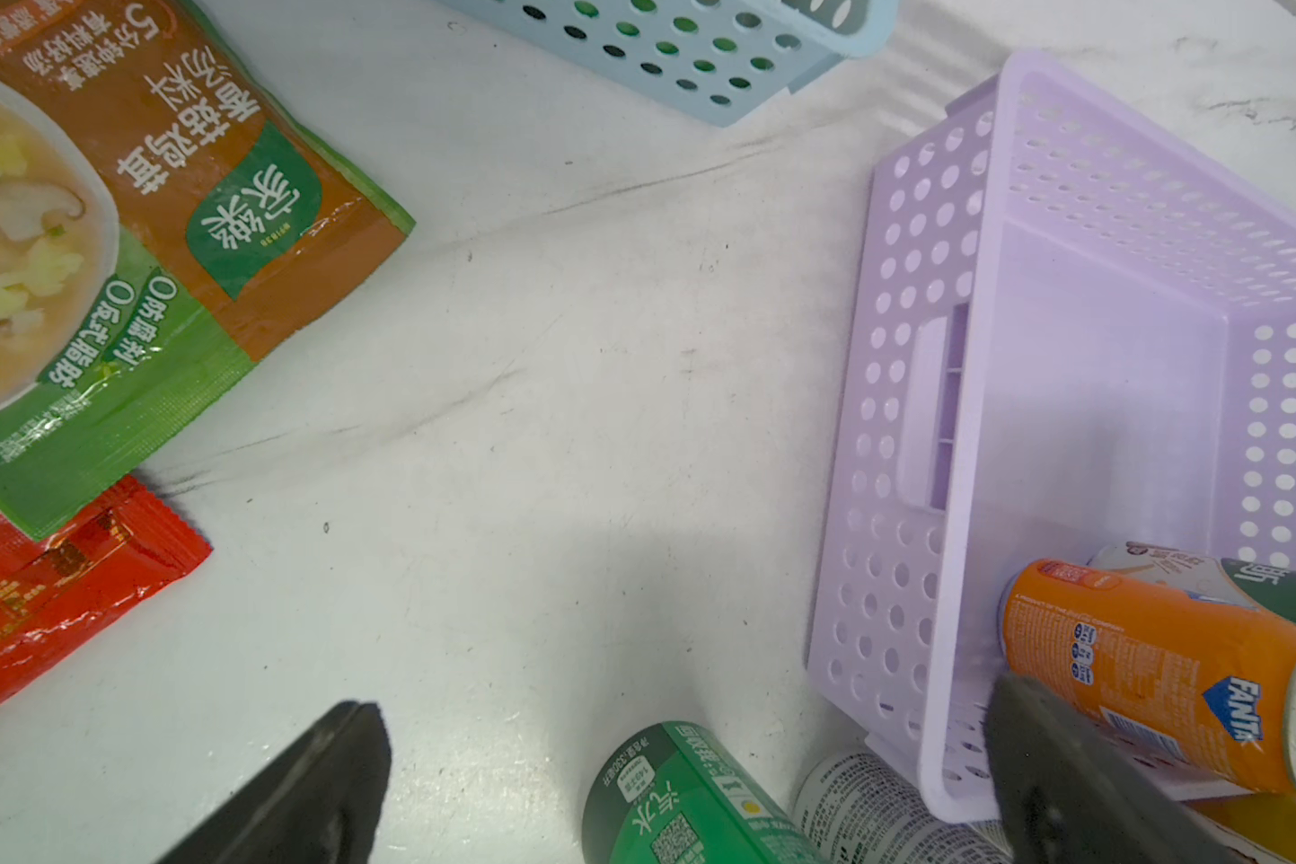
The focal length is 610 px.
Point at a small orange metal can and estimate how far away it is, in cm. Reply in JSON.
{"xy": [1211, 681], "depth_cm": 22.6}
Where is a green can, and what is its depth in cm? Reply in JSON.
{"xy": [690, 841], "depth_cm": 18.3}
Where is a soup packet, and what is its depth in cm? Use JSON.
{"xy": [56, 221], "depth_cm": 16.1}
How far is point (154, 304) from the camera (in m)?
0.17
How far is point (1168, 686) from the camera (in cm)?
23.6
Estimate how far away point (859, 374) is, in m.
0.27
